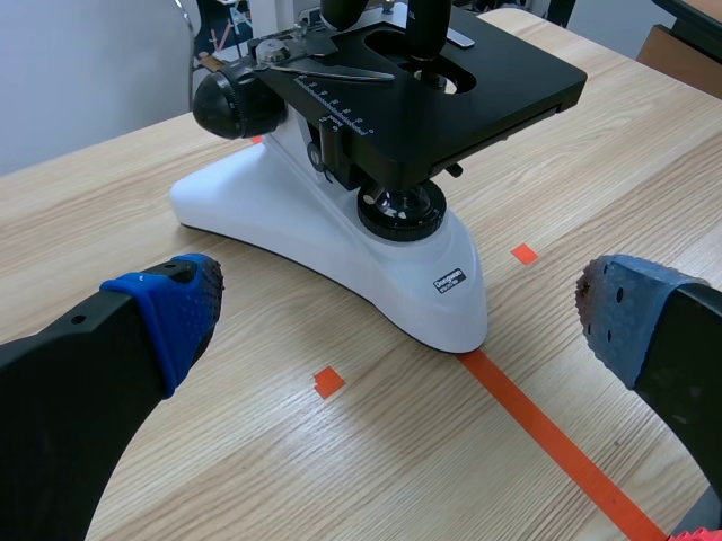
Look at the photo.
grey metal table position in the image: Not in frame
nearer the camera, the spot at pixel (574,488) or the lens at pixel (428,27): The lens at pixel (428,27)
